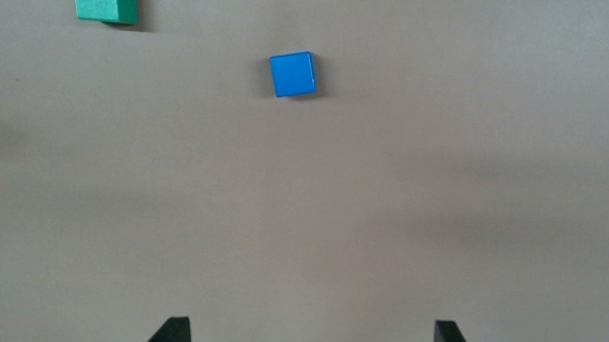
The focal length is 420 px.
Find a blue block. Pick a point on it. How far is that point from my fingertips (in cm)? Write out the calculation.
Where the fingertips would meet: at (317, 329), depth ≈ 16.4 cm
Blue block: at (291, 70), depth ≈ 50.7 cm
Forward = object depth − fingertip depth = 50.7 − 16.4 = 34.3 cm
Right of the fingertips ≈ -5.5 cm
Down from the fingertips ≈ -19.3 cm
Distance = √(forward² + right² + down²) = √(34.3² + (-5.5)² + (-19.3)²) = 39.7 cm
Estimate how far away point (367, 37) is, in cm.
54.3
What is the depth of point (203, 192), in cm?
59.6
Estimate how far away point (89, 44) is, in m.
0.530
